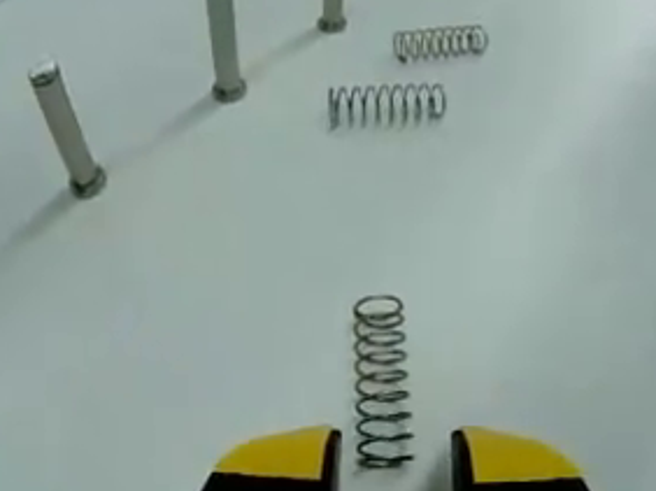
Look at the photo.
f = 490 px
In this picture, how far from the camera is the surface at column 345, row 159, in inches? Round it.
8 in.
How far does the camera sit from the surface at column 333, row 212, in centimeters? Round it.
18 cm.
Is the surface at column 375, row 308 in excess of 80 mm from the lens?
Yes.
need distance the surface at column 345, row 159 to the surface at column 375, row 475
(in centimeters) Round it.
12 cm.
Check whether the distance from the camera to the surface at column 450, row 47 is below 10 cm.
No.
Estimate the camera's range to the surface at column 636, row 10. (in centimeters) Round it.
31 cm.
